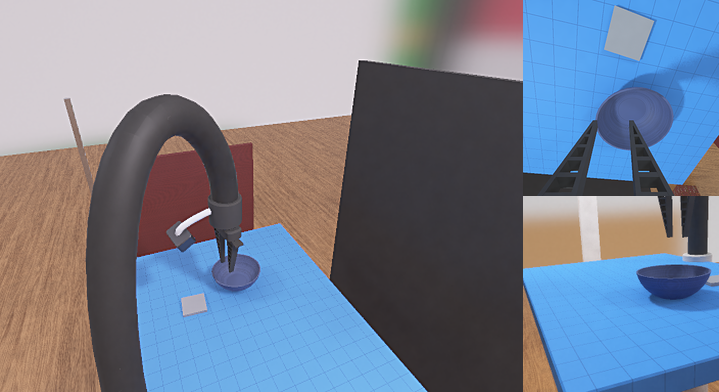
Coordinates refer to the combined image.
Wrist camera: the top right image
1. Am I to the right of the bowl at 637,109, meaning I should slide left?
No.
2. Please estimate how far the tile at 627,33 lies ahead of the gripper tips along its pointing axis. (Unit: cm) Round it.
10 cm.
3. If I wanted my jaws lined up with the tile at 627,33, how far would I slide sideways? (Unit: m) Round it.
Right 0.02 m.
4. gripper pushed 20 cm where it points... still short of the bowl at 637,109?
No.
